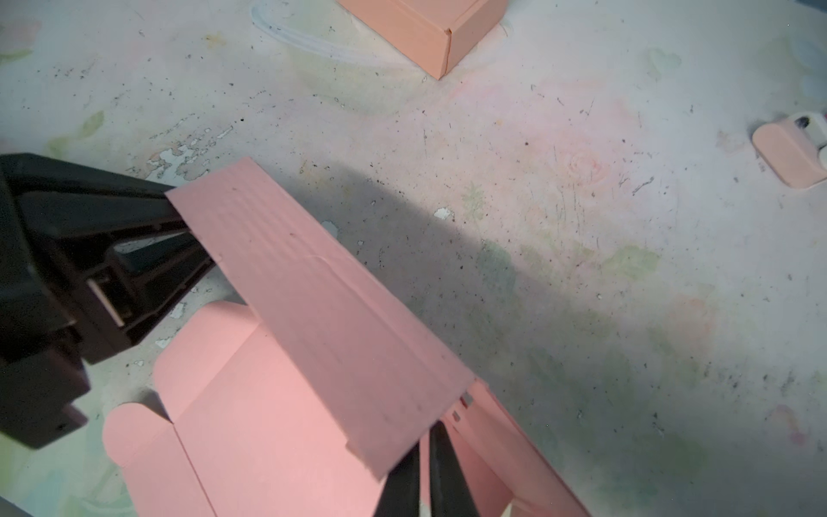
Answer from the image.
1. Do you need to move left to be aligned with the orange box located at (434, 31)?
No
2. How far is the orange box located at (434, 31) from the tool's pointing line, up or down, in the wrist camera image? Tell me briefly.
Approximately 14.8 centimeters up.
3. Would the hand remain short of the orange box located at (434, 31) following a 10 centimeters forward move along its axis?
Yes
